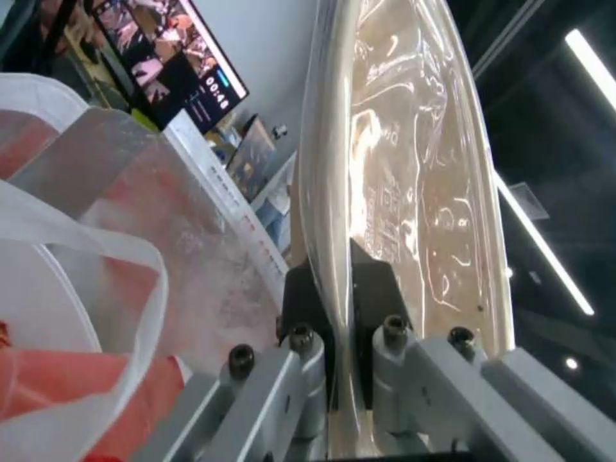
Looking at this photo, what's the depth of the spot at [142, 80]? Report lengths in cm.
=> Somewhere near 134 cm.
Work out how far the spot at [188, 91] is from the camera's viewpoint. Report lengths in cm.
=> Its depth is about 135 cm.
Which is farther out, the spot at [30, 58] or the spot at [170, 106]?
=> The more distant is the spot at [170, 106].
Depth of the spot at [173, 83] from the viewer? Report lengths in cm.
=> Somewhere near 135 cm.
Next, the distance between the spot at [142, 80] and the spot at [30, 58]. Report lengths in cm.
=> Roughly 40 cm in a straight line.
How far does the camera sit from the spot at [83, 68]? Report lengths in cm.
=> Approximately 123 cm.
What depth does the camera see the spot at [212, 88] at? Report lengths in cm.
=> Looks like 137 cm.
